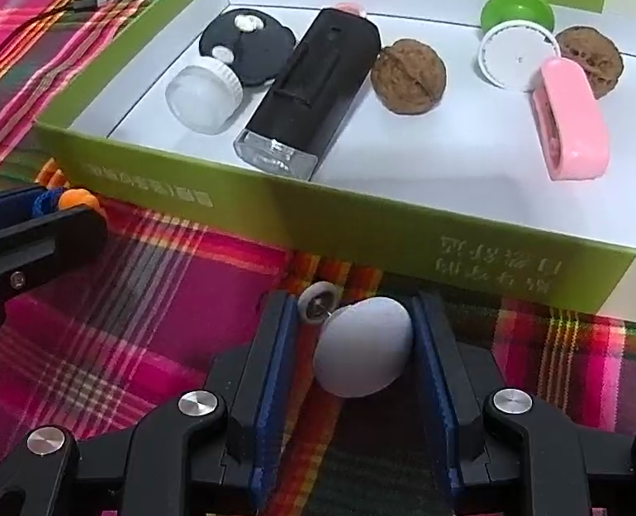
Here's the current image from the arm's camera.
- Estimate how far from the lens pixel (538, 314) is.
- 13.9 centimeters.
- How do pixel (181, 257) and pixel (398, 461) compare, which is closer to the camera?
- Pixel (398, 461).
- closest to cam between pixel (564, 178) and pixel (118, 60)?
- Pixel (564, 178).
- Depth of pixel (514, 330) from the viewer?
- 13.7 centimeters.
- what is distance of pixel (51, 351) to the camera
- 15.6 centimeters.
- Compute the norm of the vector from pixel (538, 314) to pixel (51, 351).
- 15.6 centimeters.
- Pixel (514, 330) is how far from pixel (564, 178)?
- 6.0 centimeters.
